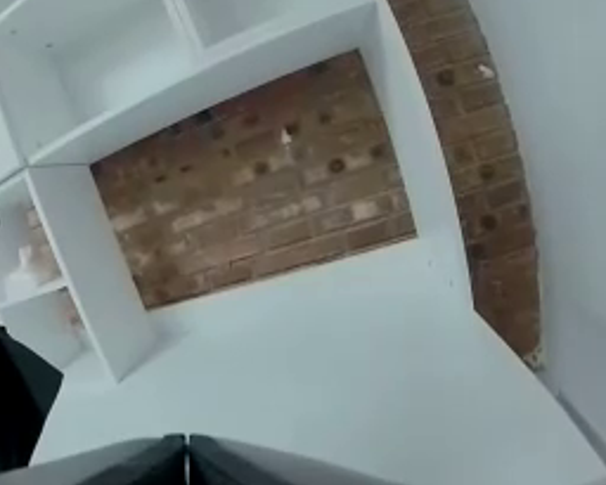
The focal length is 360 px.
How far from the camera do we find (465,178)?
888 millimetres

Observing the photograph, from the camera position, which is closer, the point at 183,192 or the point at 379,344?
the point at 379,344

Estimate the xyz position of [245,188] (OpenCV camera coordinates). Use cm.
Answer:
(-14.2, -13.8, 88.9)

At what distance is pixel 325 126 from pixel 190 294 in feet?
1.858

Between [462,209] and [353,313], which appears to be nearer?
[353,313]

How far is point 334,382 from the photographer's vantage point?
1.724 ft

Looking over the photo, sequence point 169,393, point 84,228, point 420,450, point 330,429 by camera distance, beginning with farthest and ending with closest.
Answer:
point 84,228 → point 169,393 → point 330,429 → point 420,450

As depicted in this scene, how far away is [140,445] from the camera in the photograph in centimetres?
8.7

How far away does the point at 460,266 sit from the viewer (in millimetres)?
595

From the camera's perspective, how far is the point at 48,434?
19.98 inches

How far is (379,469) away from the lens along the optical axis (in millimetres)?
345

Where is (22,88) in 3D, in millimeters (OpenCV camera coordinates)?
(-589, -359, 587)

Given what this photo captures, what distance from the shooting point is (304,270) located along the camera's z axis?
2.769ft

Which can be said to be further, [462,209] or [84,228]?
[462,209]

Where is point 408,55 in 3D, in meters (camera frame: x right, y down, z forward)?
(0.169, -0.277, 0.526)

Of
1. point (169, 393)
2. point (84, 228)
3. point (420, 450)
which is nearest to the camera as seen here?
point (420, 450)

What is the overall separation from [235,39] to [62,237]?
514 mm

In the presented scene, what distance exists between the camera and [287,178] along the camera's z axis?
88.5 centimetres

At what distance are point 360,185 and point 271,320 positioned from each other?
1.269 feet

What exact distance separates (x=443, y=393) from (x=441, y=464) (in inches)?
4.52

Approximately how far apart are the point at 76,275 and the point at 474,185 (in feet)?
3.102

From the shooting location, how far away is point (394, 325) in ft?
2.105

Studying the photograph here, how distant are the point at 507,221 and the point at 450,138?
0.827 ft
